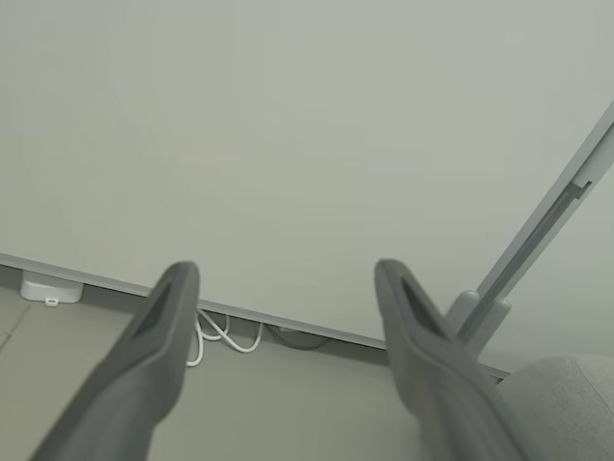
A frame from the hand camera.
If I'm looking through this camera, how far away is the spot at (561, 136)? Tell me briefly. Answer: Around 0.755 m.
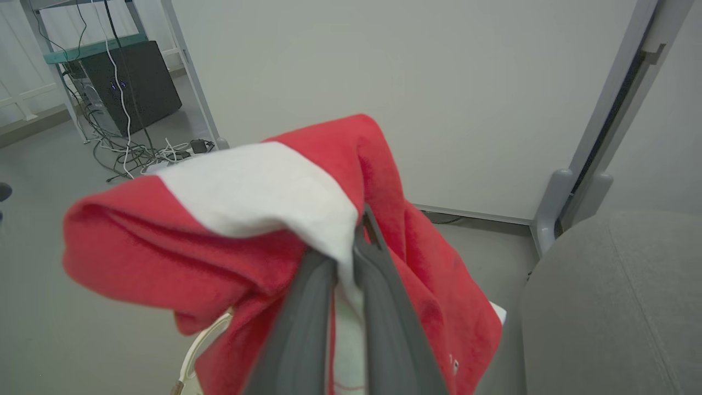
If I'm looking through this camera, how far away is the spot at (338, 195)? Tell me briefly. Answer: Around 0.080 m.
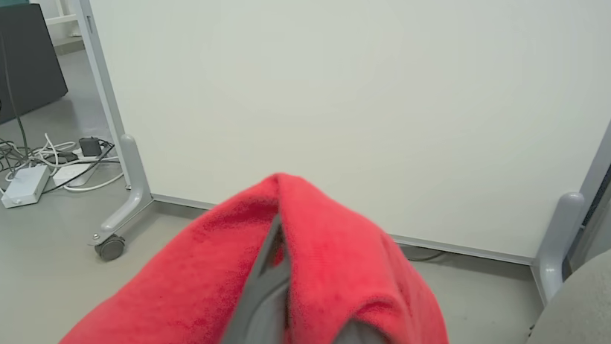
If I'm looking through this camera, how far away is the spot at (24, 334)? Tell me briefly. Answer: Around 0.677 m.
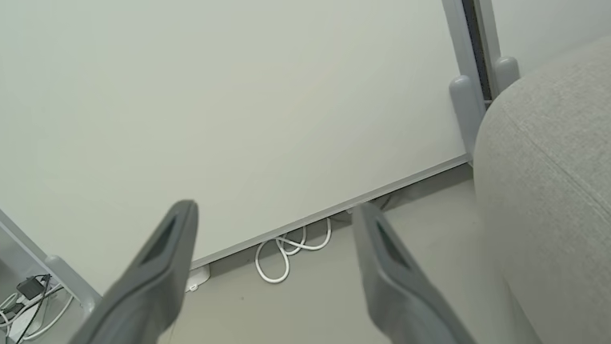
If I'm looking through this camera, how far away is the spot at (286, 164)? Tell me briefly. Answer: Around 0.798 m.
